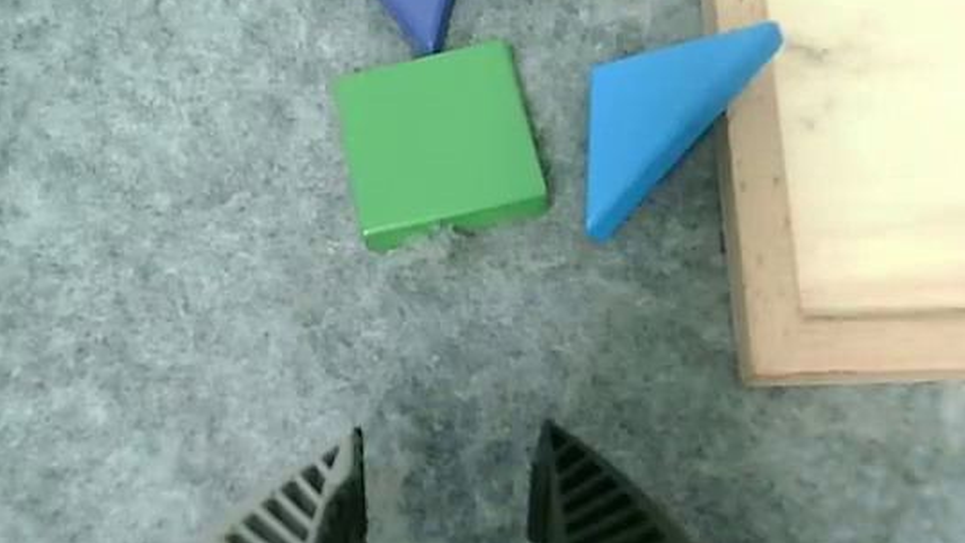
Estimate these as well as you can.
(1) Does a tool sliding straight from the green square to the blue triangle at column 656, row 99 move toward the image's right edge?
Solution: Yes.
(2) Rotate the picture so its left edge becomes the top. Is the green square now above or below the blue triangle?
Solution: Above.
